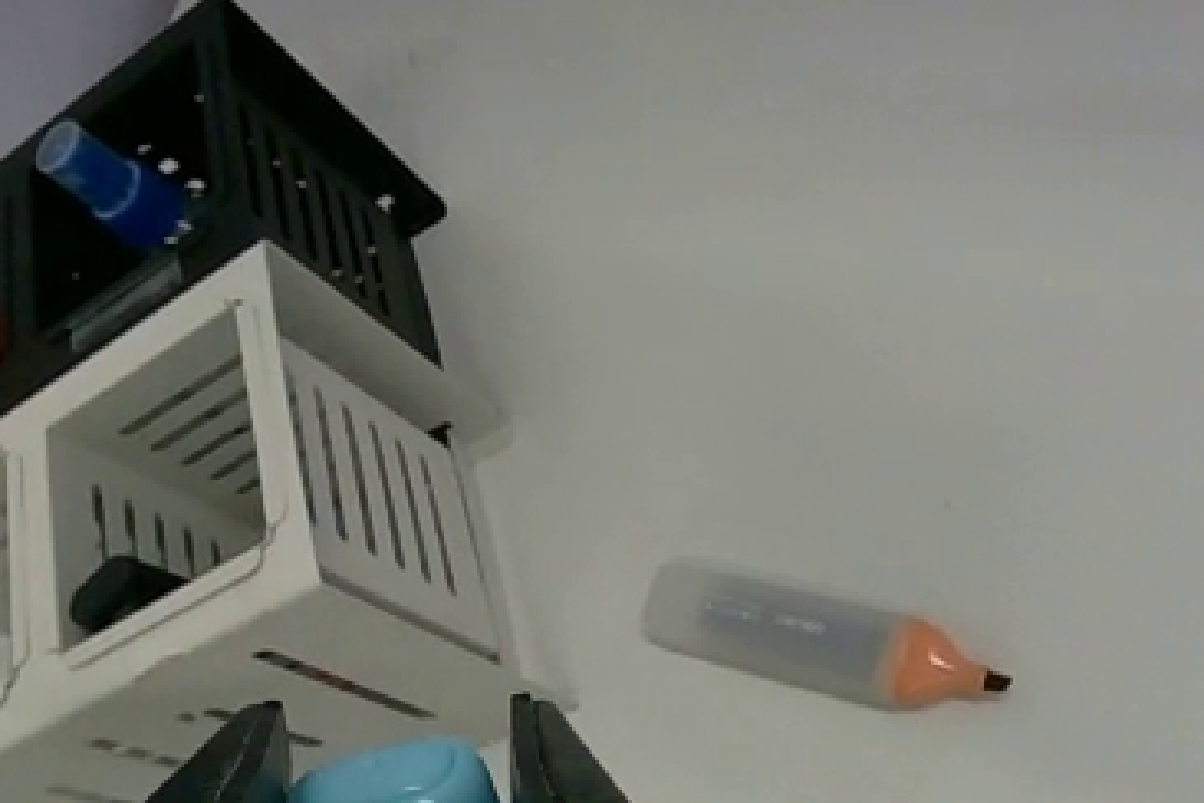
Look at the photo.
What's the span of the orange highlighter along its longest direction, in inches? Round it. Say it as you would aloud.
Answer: four inches
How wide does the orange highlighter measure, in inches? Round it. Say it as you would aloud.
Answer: one inch
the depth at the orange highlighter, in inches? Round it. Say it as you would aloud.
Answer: thirteen inches
